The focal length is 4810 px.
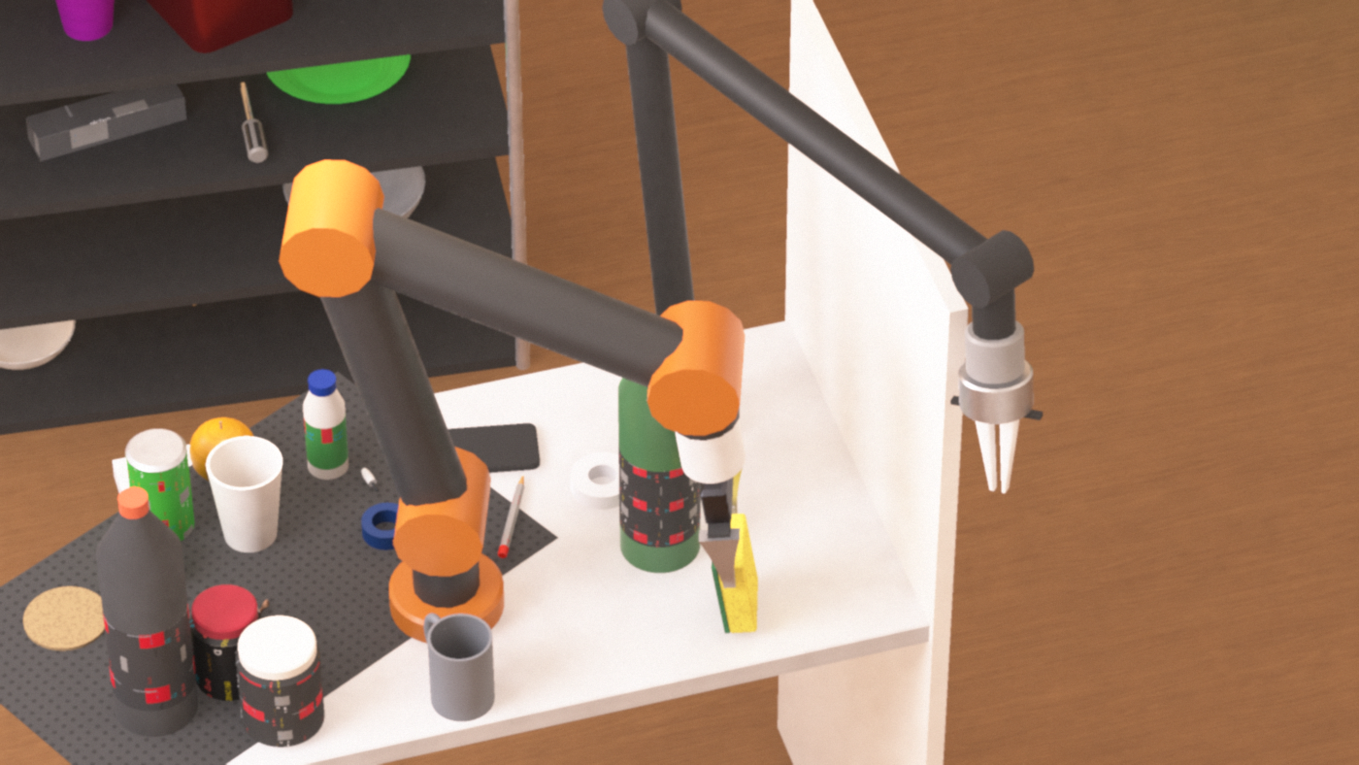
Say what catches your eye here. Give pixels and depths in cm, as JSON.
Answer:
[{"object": "can", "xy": [163, 477], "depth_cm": 516.6}, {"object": "coaster", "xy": [64, 618], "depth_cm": 515.9}]

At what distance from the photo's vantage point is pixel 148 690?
499.2cm

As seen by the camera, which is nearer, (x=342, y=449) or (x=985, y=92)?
(x=342, y=449)

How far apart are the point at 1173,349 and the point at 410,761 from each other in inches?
49.01

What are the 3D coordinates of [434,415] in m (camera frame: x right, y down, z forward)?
(-0.253, 0.035, 4.965)

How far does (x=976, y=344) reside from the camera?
4.793 m

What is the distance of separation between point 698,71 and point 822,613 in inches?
24.56

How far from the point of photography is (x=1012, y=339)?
15.723ft

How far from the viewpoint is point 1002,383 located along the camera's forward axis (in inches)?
189.52

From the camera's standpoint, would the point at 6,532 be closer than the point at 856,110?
No

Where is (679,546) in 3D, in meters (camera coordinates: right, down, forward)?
(-0.001, 0.176, 5.192)

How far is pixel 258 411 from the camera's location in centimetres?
640.8

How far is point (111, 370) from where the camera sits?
644.0cm

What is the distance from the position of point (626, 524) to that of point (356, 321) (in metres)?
0.485

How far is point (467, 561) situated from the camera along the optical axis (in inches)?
198.96

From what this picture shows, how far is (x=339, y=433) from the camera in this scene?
527.7cm

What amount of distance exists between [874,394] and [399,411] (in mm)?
561

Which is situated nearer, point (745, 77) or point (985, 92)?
point (745, 77)
